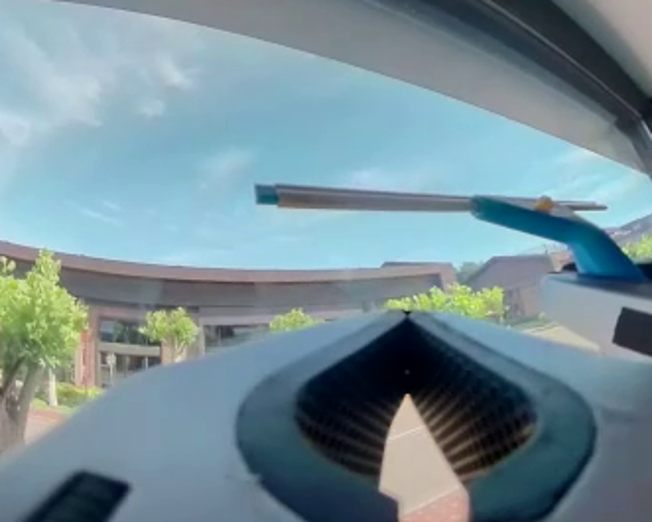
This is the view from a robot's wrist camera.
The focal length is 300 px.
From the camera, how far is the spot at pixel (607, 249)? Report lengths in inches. 4.3 in.
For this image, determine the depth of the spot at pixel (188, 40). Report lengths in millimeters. 378 mm.
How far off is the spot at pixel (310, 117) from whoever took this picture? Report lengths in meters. 0.465 m.
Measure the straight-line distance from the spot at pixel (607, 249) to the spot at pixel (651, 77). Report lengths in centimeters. 119.3 cm.
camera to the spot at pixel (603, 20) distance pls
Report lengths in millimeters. 358 mm.
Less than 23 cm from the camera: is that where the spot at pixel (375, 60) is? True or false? False.
